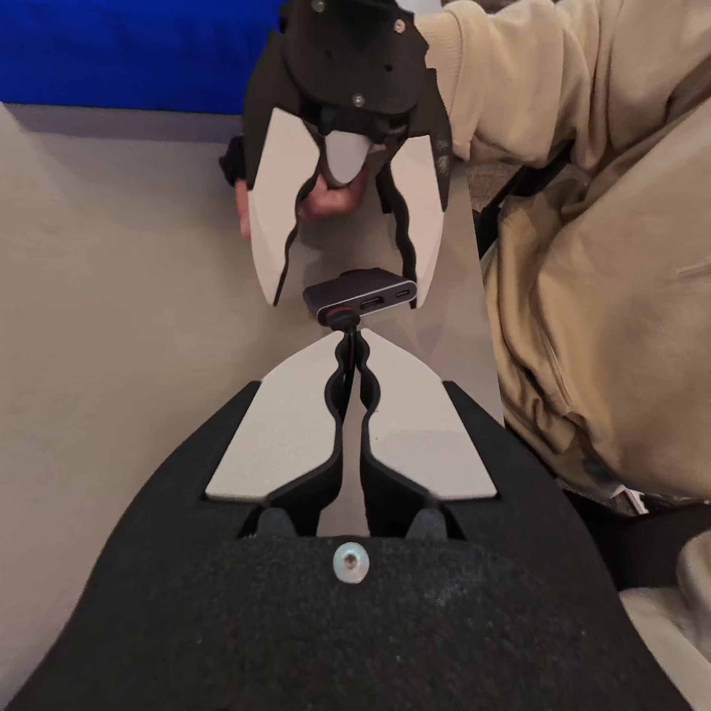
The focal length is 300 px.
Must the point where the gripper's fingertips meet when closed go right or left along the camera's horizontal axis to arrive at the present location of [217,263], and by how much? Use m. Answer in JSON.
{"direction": "left", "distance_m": 0.120}

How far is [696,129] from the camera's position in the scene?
0.240 m

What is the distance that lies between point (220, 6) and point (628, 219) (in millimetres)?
378

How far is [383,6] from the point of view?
146mm

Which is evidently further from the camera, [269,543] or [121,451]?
[121,451]

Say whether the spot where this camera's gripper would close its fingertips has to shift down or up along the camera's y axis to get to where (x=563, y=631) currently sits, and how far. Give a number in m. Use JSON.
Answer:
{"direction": "down", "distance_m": 0.048}

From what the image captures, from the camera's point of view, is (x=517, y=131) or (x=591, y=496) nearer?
(x=517, y=131)

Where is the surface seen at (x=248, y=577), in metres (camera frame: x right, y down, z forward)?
(-0.017, 0.035, 0.047)

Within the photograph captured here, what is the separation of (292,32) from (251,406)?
17.2cm

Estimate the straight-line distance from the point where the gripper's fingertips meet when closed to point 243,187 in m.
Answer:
0.187

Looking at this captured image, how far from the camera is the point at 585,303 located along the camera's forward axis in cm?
33.6

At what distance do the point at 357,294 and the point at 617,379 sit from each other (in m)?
0.334

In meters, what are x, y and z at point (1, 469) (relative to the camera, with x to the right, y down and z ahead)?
(-0.256, 0.083, 0.216)

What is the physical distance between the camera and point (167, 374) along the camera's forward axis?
0.792ft

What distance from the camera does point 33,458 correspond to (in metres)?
0.219

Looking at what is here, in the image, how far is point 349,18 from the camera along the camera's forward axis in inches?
5.63

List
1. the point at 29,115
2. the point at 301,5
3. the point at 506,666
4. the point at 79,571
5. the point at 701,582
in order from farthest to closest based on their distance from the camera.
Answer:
the point at 29,115
the point at 701,582
the point at 79,571
the point at 301,5
the point at 506,666

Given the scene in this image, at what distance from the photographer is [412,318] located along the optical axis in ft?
0.911

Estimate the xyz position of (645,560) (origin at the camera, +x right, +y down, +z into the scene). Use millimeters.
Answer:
(287, 203, 295)

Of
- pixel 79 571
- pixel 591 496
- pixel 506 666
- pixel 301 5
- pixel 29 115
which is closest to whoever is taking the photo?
pixel 506 666

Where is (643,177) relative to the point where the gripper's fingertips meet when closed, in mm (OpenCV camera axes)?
(263, -153, 129)

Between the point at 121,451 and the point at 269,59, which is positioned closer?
the point at 269,59

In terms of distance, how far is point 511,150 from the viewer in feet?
0.990

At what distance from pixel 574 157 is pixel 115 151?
0.465 metres

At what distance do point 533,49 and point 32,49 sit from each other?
39.2 centimetres

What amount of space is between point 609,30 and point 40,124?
0.503 m

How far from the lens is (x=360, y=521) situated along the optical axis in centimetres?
24.2
